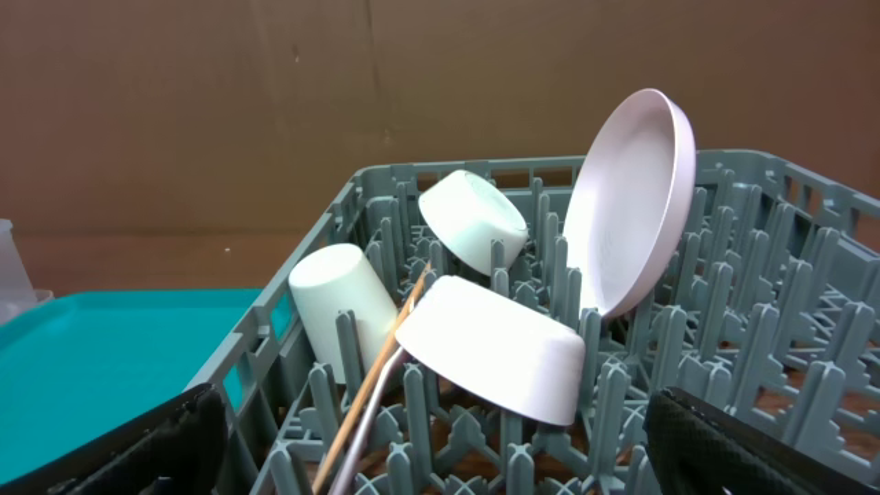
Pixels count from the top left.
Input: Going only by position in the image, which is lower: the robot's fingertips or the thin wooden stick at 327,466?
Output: The thin wooden stick at 327,466.
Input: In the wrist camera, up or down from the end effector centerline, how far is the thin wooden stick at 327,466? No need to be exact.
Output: Down: 14 cm.
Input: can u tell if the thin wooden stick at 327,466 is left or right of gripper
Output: Left.
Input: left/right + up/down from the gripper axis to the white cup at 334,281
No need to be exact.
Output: Left: 7 cm, down: 8 cm.
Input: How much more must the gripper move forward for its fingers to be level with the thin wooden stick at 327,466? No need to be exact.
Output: About 9 cm.
